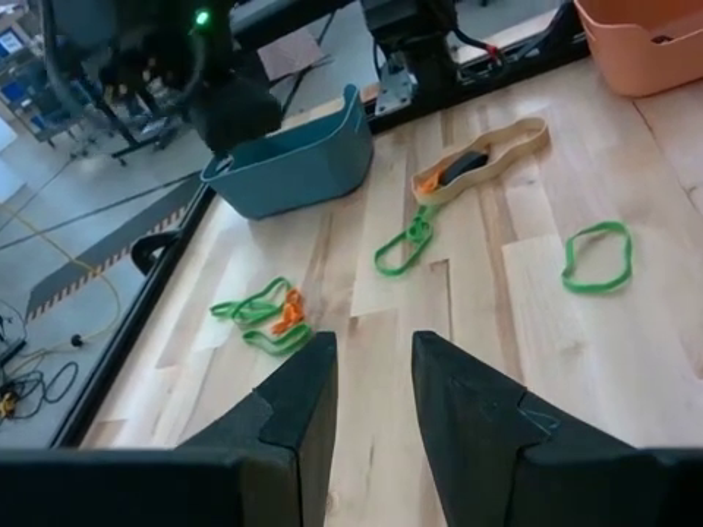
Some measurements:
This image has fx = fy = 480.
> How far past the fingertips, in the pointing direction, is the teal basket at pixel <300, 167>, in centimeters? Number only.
43.6
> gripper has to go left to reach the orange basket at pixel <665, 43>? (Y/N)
N
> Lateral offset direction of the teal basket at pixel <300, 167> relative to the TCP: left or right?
left
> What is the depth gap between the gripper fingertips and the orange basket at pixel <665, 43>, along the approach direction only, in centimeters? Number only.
33.9
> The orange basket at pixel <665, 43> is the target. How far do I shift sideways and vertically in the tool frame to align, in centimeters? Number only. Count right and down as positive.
[26.8, -9.8]
